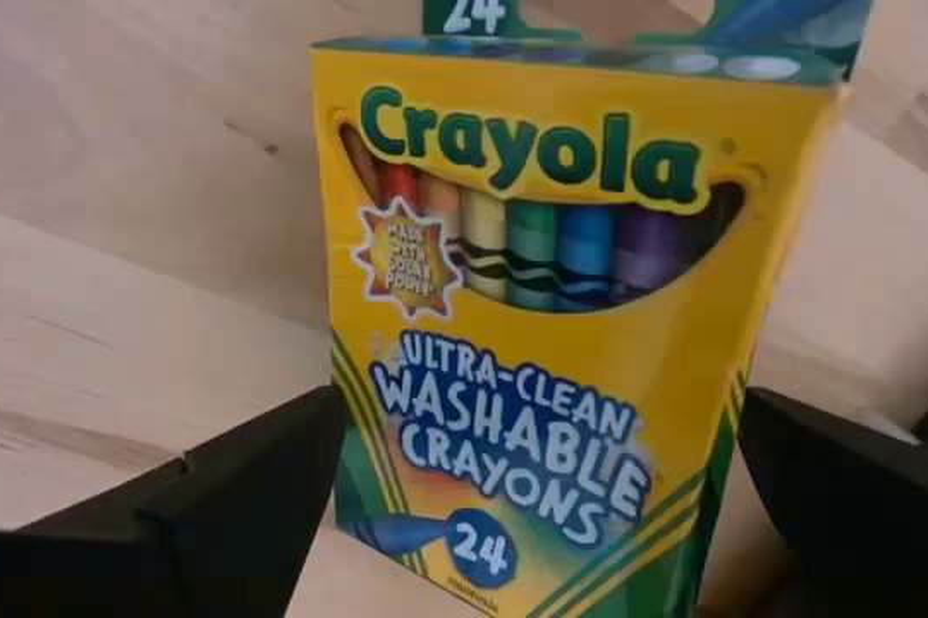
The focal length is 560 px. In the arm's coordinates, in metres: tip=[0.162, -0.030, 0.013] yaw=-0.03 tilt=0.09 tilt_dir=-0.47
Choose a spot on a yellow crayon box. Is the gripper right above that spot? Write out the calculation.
Yellow crayon box: pixel (550, 327)
Where the gripper would land: (548, 408)
Gap right in the picture ≈ -0.003 m
Gap up in the picture ≈ 0.026 m
Picture right, in the arm's axes = (cos(yaw), sin(yaw)) = (cos(-0.03), sin(-0.03)) = (1.000, -0.030)
Picture up, in the arm's axes = (-sin(yaw), cos(yaw)) = (0.030, 1.000)
Move = gap right * picture right + gap up * picture up = -0.003 * (1.000, -0.030) + 0.026 * (0.030, 1.000) = (-0.002, 0.026) m
New position = tip + move = (0.162, -0.030) + (-0.002, 0.026) = (0.160, -0.004) m
Distance to move = sqrt((-0.002)^2 + 0.026^2) = 0.026 m
Lined up (within 0.02 m)? 0.026 >= 0.02, so no
